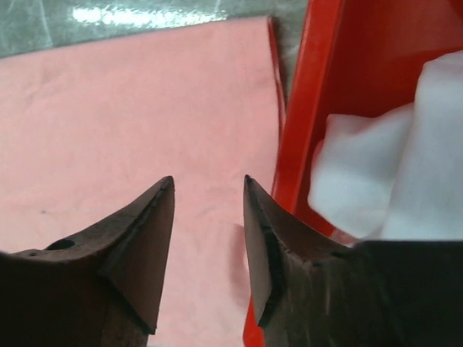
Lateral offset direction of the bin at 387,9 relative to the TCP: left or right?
right

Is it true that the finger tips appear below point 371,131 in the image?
yes

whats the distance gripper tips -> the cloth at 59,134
about 0.194 metres

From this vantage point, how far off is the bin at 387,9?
about 0.201 metres

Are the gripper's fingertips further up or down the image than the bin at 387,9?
down

